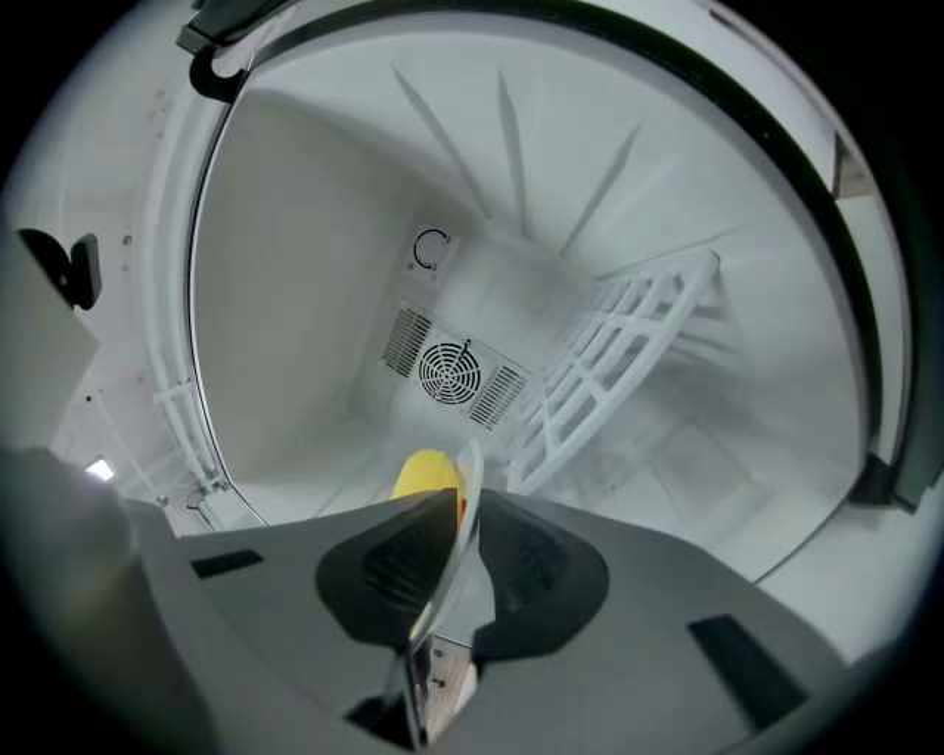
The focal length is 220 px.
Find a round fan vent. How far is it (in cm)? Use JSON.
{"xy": [450, 376], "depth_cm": 27.9}
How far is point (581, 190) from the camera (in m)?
0.073
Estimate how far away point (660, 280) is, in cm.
8.1
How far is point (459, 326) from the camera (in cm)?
25.9
